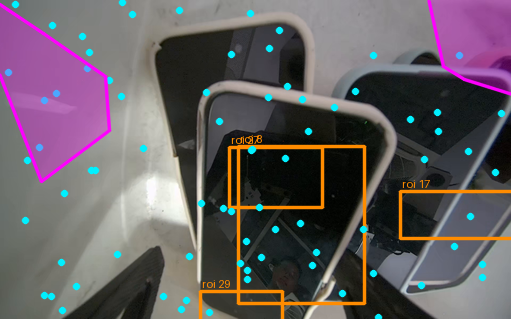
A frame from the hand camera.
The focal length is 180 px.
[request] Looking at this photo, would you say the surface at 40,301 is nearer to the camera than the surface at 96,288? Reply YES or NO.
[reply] YES
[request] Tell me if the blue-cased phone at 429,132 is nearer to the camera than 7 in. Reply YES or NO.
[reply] YES
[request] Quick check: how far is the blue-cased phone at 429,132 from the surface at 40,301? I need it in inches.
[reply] around 6.8 in
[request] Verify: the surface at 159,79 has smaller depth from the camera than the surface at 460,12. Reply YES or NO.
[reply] YES
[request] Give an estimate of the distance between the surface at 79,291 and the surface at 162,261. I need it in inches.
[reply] around 1.5 in
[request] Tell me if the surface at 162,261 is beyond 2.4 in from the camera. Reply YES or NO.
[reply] YES
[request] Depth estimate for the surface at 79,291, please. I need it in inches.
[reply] around 3.4 in
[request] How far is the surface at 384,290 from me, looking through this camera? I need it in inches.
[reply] around 2.7 in
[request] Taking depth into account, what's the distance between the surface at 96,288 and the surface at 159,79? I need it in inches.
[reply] around 4.3 in
